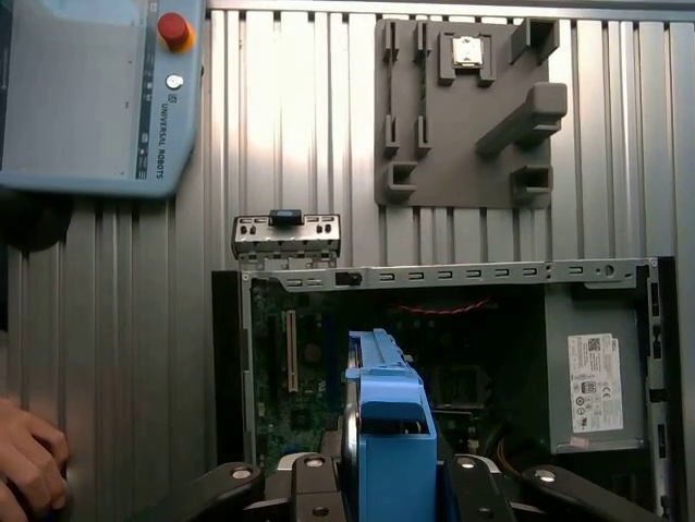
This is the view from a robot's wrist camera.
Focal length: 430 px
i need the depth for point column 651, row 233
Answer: 0.515 metres.
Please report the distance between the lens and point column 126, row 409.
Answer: I'd estimate 0.470 metres.
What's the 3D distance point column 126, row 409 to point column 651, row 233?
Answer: About 0.643 metres.
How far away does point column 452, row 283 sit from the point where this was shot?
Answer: I'd say 0.324 metres.
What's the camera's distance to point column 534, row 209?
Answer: The camera is 0.508 metres from point column 534, row 209.
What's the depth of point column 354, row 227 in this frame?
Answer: Looks like 0.493 metres.
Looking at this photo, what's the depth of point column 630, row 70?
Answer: Looks like 0.525 metres.
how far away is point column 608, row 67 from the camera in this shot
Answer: I'd say 0.524 metres.
